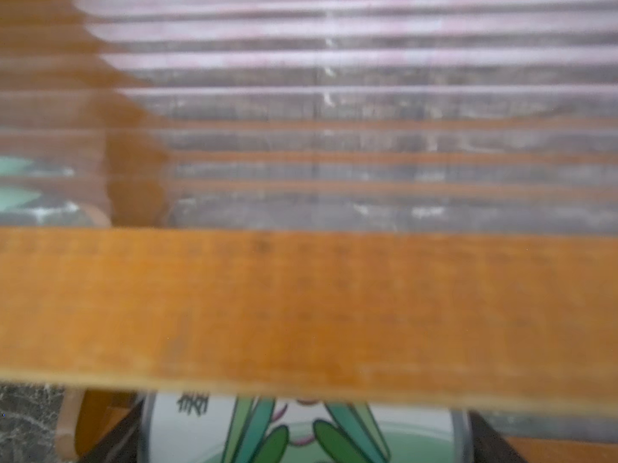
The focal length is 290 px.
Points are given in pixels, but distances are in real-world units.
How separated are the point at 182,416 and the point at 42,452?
18.0 cm

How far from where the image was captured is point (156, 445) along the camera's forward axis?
2.59 inches

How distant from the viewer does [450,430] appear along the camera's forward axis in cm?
6.5

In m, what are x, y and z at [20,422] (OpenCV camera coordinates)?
(-0.178, 0.110, 0.170)

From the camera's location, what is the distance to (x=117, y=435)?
0.215 feet

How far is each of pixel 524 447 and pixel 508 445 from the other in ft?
0.33

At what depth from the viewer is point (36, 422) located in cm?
17.0

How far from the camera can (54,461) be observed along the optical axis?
0.531 feet

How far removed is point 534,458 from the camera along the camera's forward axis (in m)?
0.14

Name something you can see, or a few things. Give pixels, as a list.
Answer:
- green-leaf lid [301,446]

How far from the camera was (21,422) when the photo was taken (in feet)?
0.56

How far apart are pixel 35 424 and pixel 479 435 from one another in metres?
0.24

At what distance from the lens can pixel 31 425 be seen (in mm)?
169

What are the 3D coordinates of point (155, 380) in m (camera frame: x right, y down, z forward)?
(-0.019, 0.017, 0.034)
